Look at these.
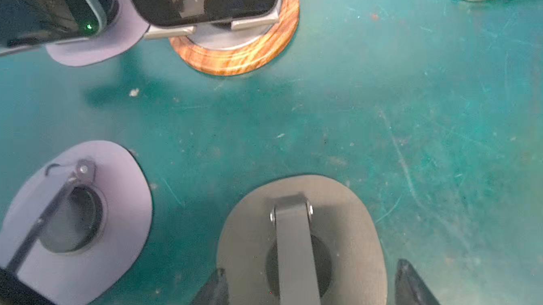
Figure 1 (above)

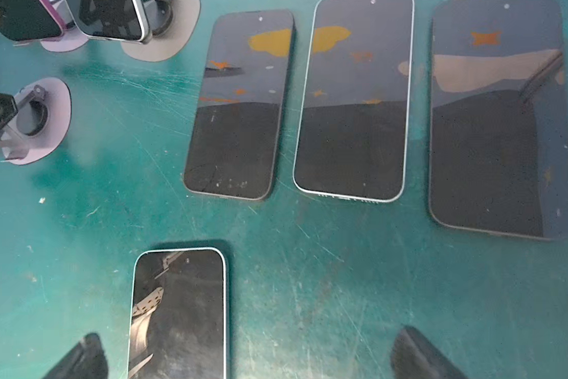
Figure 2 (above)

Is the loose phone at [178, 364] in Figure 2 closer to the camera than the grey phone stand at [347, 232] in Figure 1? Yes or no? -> no
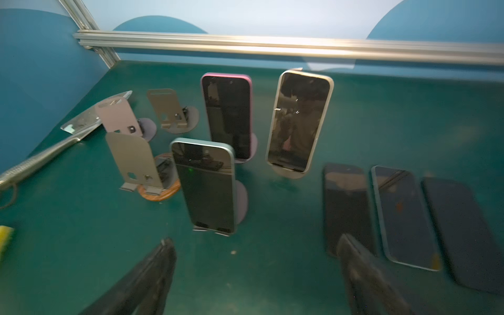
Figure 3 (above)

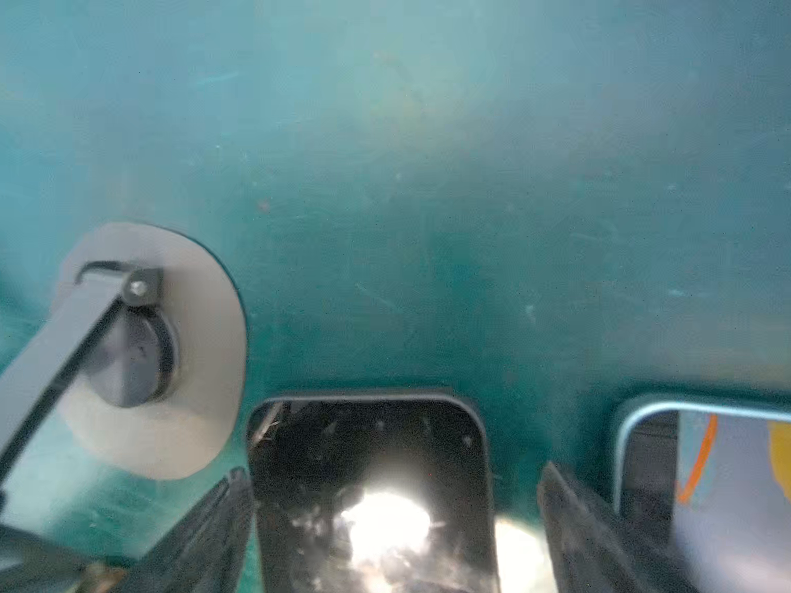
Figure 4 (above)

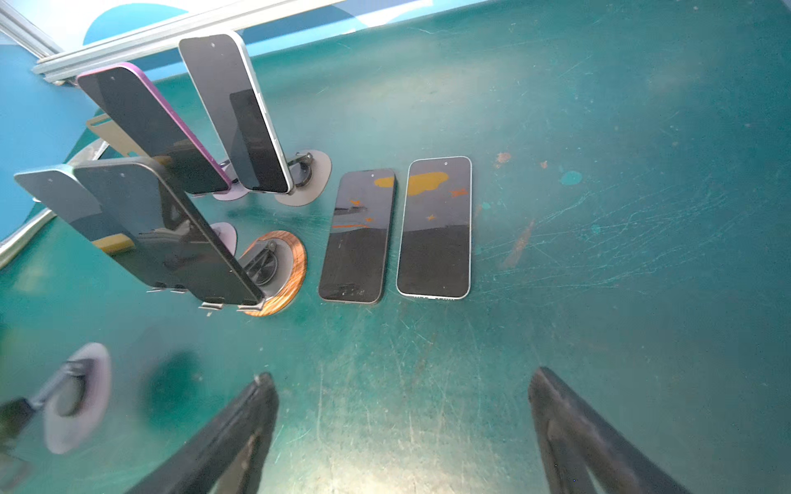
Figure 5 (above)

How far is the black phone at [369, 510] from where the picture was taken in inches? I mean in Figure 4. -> 3.9 inches
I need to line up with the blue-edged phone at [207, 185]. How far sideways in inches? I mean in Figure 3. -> left: 2.1 inches
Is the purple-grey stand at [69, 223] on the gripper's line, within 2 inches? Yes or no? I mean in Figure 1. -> no
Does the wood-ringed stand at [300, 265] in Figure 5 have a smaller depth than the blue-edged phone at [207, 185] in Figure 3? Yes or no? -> no
